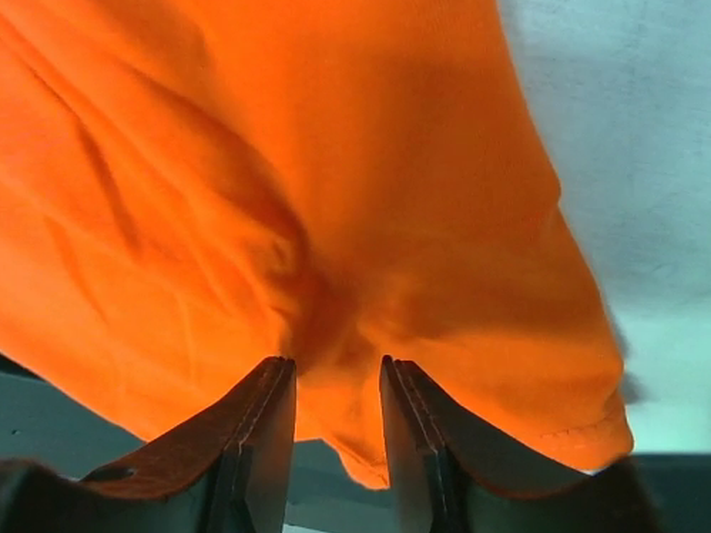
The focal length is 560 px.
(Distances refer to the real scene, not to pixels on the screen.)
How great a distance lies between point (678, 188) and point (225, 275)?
10.1 centimetres

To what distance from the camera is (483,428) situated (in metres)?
0.092

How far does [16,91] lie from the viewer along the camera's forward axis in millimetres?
118

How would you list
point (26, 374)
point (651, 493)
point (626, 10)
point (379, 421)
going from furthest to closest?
1. point (26, 374)
2. point (379, 421)
3. point (626, 10)
4. point (651, 493)

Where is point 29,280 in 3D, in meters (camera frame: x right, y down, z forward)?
(-0.096, 0.004, 0.161)

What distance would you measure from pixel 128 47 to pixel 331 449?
182 mm

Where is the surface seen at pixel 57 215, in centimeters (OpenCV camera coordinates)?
(-7.4, -1.2, 13.6)

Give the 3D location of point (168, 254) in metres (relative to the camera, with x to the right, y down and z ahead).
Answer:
(-0.048, -0.003, 0.142)

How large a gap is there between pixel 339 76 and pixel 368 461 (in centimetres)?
13.4

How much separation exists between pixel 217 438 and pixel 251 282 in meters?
0.056

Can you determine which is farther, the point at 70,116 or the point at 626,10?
the point at 70,116

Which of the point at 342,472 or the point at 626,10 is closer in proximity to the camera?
the point at 626,10

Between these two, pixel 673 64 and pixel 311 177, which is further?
pixel 311 177

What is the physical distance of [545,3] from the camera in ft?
0.300

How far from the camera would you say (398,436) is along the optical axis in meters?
0.121

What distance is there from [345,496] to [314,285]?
0.591ft

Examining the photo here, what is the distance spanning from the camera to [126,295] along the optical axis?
16.0 cm

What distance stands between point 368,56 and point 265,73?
19 millimetres

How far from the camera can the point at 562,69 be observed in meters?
0.099

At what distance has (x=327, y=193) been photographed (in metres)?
0.119

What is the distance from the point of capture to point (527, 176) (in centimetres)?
11.1

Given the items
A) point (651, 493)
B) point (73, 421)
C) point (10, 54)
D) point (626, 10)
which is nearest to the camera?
point (651, 493)

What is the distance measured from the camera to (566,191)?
4.63 inches
